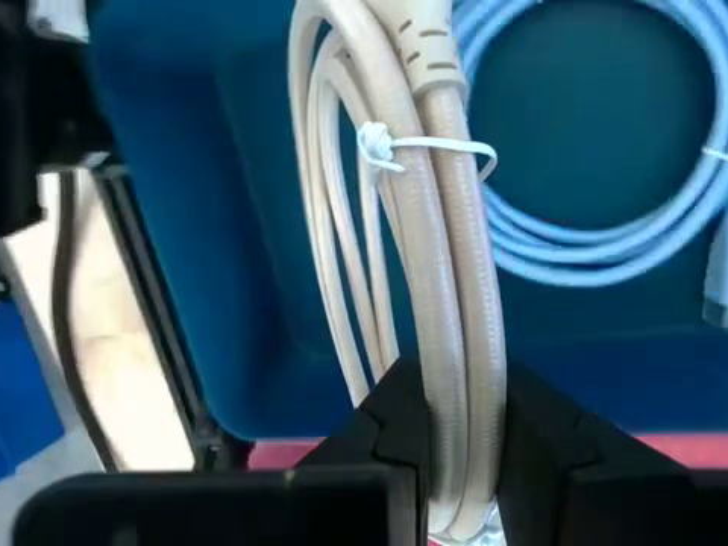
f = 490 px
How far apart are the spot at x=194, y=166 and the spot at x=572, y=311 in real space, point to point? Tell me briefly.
Between the spot at x=194, y=166 and the spot at x=572, y=311, the distance is 19.4cm.
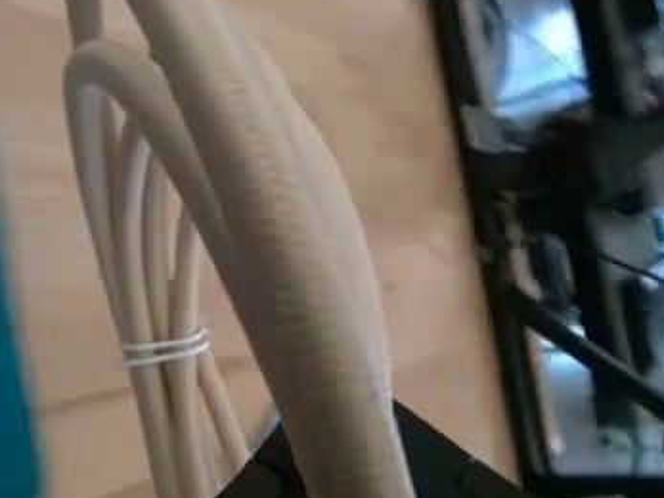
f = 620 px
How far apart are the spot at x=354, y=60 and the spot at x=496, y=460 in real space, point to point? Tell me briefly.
Between the spot at x=354, y=60 and the spot at x=496, y=460, the distance is 46.0cm.
